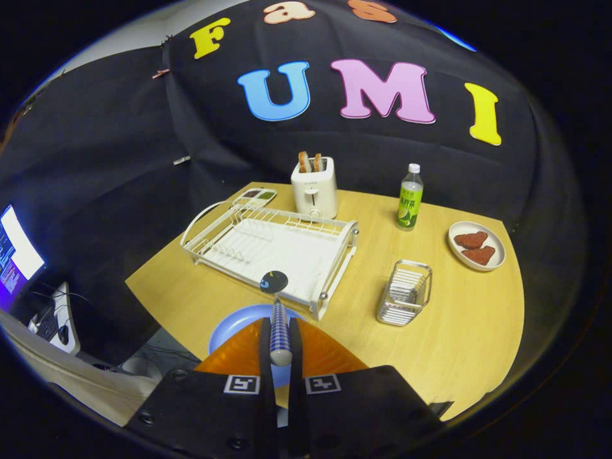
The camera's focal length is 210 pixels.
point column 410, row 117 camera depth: 56.7 cm.
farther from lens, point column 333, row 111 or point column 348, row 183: Point column 348, row 183.
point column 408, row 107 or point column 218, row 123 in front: Point column 408, row 107.
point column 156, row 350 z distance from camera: 83.3 cm.
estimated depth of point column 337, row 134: 71.7 cm.
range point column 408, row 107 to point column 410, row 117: 4.5 cm.
